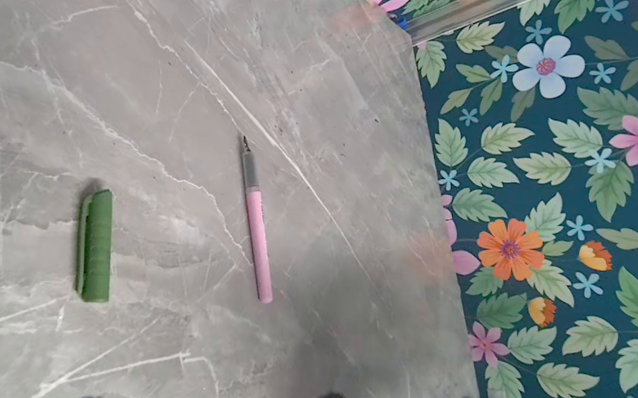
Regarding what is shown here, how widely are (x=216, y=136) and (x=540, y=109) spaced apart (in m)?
0.61

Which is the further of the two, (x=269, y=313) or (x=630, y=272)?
(x=630, y=272)

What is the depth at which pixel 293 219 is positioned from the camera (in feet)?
1.39

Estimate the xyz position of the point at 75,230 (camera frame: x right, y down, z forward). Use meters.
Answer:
(-0.134, 0.017, 0.234)

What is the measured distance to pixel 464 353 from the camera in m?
0.75

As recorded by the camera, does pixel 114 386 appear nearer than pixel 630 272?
Yes

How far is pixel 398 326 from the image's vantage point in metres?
0.57

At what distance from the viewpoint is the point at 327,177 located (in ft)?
1.61

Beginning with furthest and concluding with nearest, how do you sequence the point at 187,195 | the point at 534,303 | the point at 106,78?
the point at 534,303, the point at 187,195, the point at 106,78

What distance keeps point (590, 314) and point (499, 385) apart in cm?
16.4

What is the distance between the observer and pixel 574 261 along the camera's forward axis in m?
0.78

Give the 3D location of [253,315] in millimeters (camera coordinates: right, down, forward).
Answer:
(-53, 81, 355)

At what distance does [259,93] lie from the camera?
411 millimetres

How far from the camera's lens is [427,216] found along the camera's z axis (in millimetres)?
726

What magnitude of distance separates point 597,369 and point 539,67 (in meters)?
0.41

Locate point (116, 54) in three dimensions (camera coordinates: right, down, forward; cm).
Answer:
(-13.3, -8.8, 27.6)

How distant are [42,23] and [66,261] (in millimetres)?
127

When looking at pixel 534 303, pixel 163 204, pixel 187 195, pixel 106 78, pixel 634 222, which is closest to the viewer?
pixel 106 78

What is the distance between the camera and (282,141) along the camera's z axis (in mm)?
429

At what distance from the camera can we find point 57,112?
0.768 ft

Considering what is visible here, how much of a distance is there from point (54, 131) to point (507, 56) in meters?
0.75

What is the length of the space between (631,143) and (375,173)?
38.4cm
